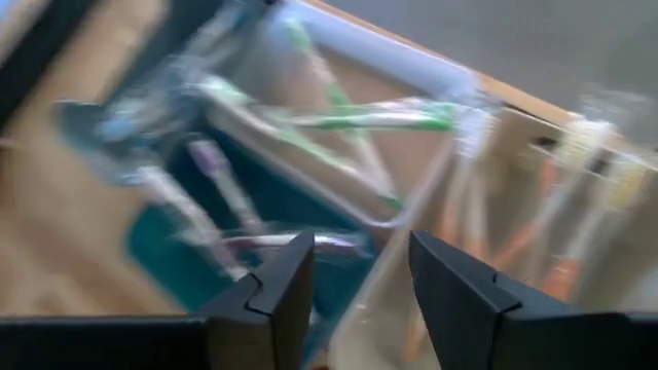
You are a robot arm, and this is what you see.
Input: Looking at the image, is the toothbrush near column 620, row 190 situated on the gripper's left or right?
Output: right
Input: Tell me whether the jaws would still fall short of the toothbrush near column 620, row 190 once pushed 90 mm along their axis.
Output: no
